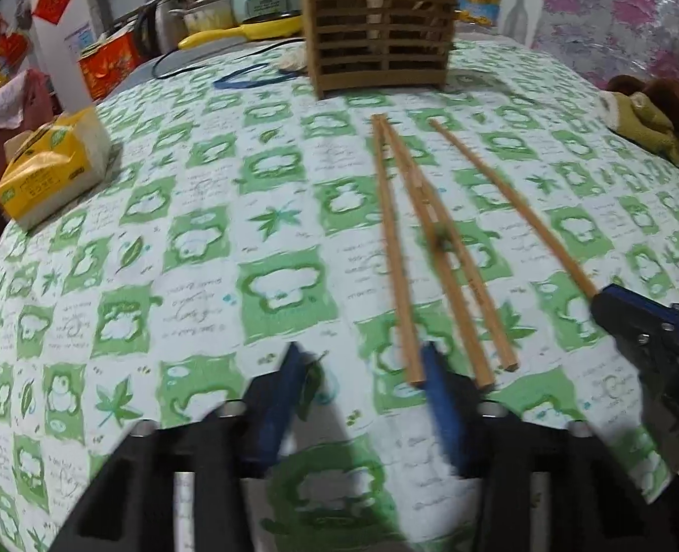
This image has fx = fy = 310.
Query: What distance is the point at column 303, row 312 from the camera at? Round it.
Result: Approximately 14 cm
Query: Is the point at column 254, row 301 less than 30 cm out from the lens?
Result: Yes
Query: In terms of distance to the camera, which is greater: the point at column 189, row 276 or the point at column 324, row 92?
Result: The point at column 324, row 92
Query: how much further back is the point at column 199, row 325 compared to the point at column 402, row 528
Round it.
Result: Approximately 5 cm
Query: Estimate the camera's range to the point at column 524, row 387. Round it.
Result: Approximately 11 cm
